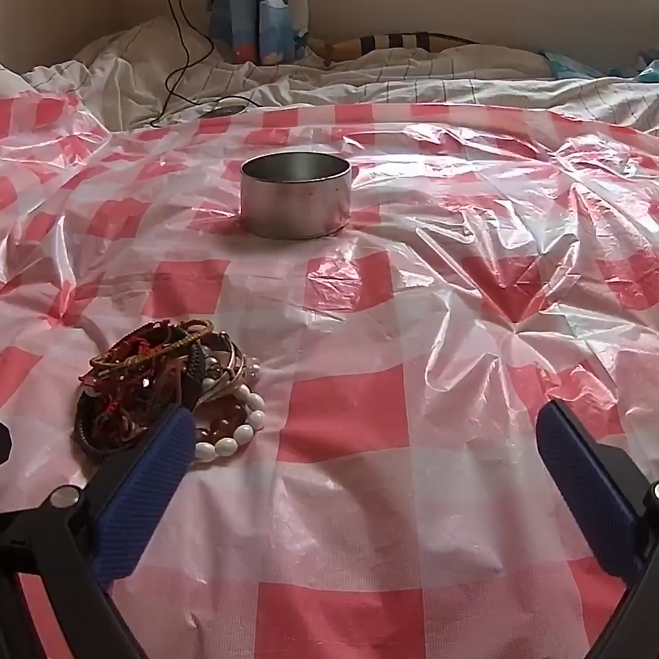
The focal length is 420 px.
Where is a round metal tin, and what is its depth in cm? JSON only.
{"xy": [293, 197], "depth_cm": 31.9}
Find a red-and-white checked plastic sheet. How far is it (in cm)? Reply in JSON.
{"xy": [349, 427], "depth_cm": 17.3}
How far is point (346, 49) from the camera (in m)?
0.95
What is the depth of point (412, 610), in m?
0.11
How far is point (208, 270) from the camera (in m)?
0.28
